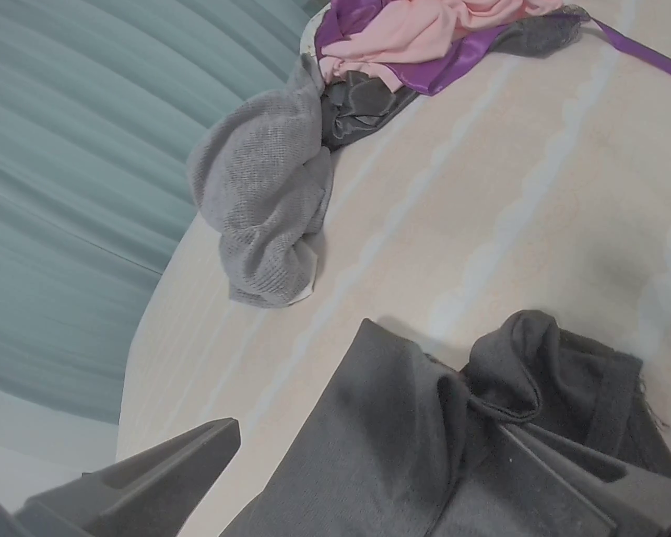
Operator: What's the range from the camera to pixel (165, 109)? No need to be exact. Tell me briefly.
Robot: That's 103cm.
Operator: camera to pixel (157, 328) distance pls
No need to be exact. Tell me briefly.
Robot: Close to 67cm.
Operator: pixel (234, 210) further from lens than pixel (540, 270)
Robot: Yes
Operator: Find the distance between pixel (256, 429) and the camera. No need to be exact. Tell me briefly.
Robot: I'd estimate 19cm.
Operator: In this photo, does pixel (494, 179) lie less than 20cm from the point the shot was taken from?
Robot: Yes
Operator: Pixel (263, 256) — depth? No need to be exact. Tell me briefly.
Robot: That's 20cm.
